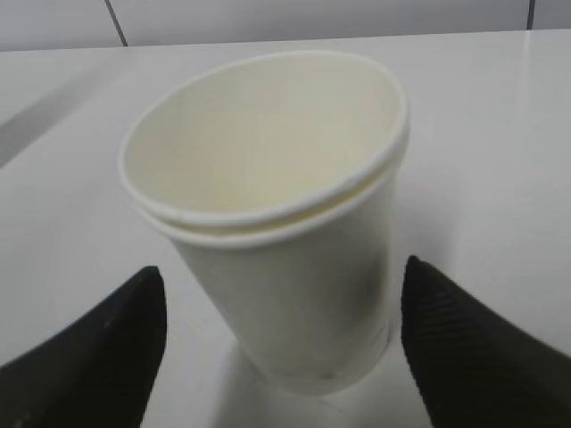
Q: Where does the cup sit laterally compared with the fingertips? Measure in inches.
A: 0.2 left
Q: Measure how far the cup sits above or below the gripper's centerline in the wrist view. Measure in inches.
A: 0.9 up
